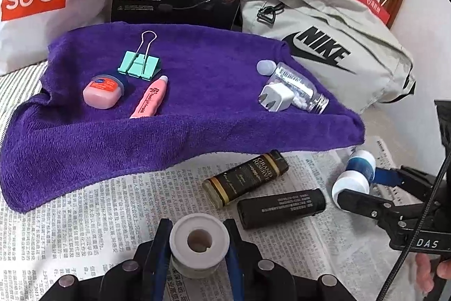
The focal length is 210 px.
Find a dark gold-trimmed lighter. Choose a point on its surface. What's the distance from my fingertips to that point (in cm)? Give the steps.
Where the fingertips would meet: at (196, 226), depth ≈ 13.1 cm
Dark gold-trimmed lighter: at (245, 178), depth ≈ 15.2 cm
Ahead = object depth − fingertip depth = 15.2 − 13.1 = 2.1 cm
Right of the fingertips ≈ 3.6 cm
Down from the fingertips ≈ -2.9 cm
Total distance = √(ahead² + right² + down²) = √(2.1² + 3.6² + (-2.9)²) = 5.1 cm
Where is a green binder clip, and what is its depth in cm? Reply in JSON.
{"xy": [139, 64], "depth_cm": 20.2}
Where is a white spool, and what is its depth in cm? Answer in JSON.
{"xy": [198, 242], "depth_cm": 10.6}
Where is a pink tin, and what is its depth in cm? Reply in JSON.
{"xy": [103, 91], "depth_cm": 15.9}
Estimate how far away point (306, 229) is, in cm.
14.9
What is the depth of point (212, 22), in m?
0.30
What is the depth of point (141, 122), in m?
0.13
